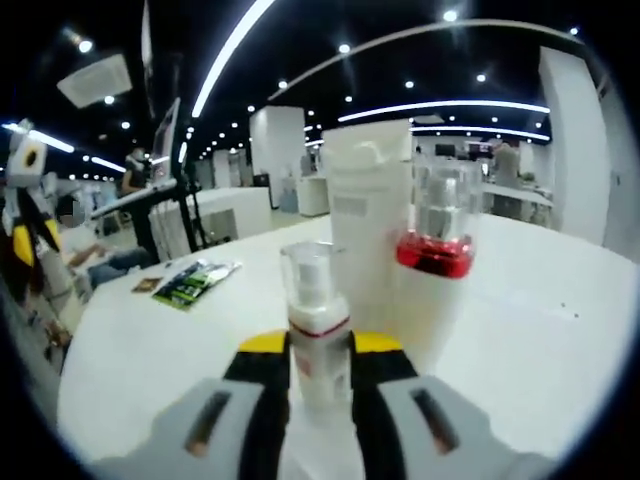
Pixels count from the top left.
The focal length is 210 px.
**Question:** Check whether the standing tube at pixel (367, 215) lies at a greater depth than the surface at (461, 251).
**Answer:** Yes

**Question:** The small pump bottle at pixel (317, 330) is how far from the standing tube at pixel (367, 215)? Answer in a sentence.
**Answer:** My estimate is 65 mm.

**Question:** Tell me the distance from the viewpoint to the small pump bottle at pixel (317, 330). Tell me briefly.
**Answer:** Somewhere near 94 mm.

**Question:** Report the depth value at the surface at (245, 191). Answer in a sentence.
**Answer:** I'd estimate 1837 mm.

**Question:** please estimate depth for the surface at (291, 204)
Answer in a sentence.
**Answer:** It's about 4171 mm away.

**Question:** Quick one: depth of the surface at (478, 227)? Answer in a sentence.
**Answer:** It's about 487 mm away.

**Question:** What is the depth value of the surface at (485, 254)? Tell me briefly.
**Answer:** 327 mm.

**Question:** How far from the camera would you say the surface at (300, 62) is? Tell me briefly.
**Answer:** Approximately 2532 mm.

